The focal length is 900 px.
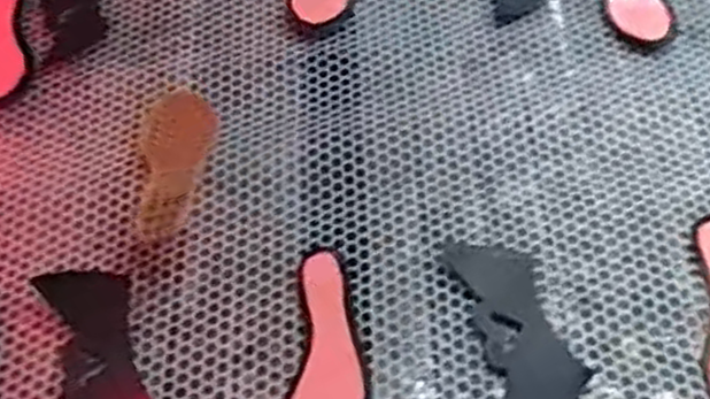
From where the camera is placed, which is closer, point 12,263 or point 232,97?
point 12,263

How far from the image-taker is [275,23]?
1148 mm

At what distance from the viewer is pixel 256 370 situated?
871 millimetres

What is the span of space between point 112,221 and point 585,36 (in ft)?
1.955

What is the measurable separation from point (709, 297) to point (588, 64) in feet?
1.095

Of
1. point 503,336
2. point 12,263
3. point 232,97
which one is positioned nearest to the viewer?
point 503,336

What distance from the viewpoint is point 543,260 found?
912mm

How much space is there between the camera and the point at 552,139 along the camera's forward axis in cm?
100.9

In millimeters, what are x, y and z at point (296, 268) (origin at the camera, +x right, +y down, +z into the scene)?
(-60, 72, 937)

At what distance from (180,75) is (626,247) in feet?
1.872

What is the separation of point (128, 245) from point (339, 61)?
1.107 ft

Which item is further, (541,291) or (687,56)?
(687,56)

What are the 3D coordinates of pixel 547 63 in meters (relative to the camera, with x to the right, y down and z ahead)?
(0.232, -0.163, 1.077)

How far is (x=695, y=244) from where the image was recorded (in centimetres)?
90.7

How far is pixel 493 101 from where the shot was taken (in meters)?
1.046

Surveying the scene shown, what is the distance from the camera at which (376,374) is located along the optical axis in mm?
851

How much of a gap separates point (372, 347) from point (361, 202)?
178 millimetres

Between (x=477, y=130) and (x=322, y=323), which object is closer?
(x=322, y=323)

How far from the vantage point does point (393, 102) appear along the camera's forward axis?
1.057 metres

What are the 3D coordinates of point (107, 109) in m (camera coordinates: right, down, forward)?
(-0.292, -0.105, 1.090)

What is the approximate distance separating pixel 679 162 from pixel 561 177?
5.21 inches

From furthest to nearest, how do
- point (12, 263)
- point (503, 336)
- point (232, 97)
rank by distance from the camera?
point (232, 97) > point (12, 263) > point (503, 336)

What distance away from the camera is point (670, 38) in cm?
107.8
